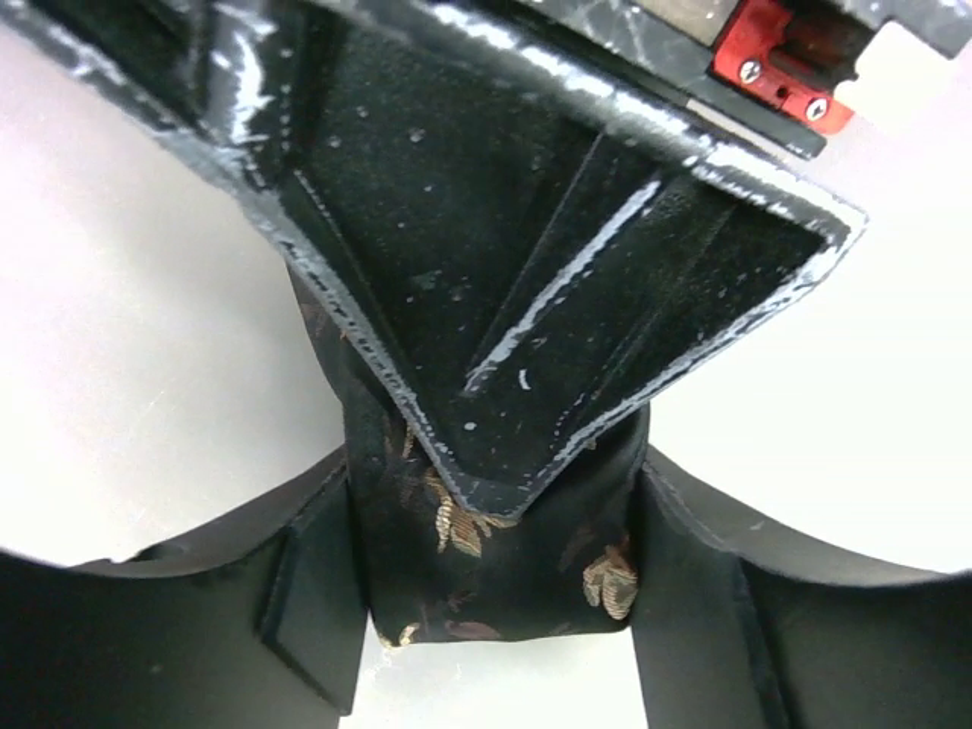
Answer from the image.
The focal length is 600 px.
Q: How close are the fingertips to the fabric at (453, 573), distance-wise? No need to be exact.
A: ~4 centimeters
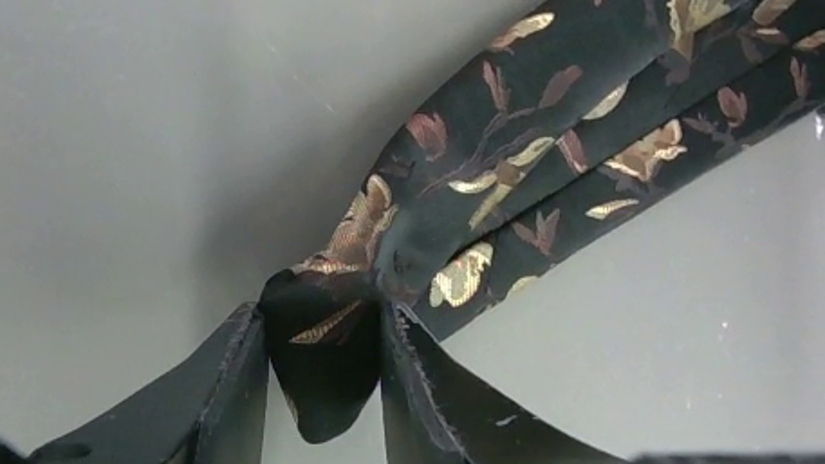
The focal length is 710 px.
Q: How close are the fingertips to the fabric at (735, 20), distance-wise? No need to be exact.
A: ~15 centimeters
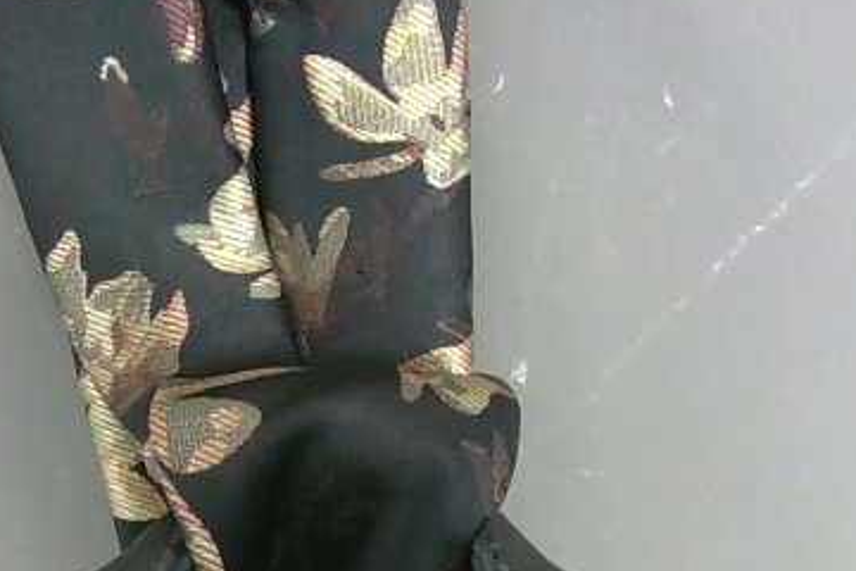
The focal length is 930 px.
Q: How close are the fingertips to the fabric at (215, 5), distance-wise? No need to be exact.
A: ~8 centimeters
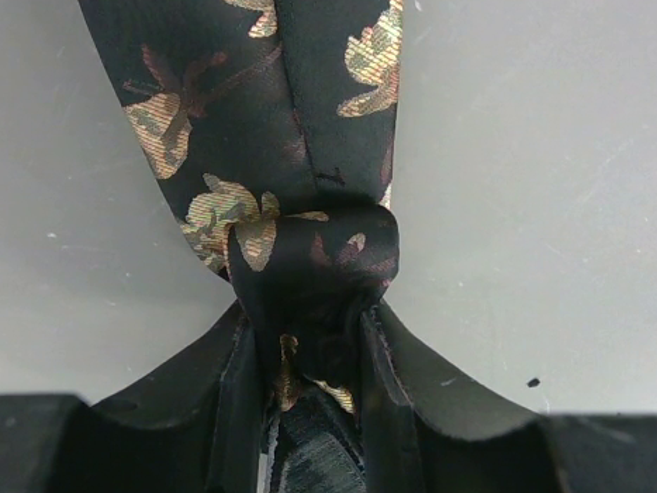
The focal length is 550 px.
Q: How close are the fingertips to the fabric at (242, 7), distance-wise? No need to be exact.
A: ~8 centimeters
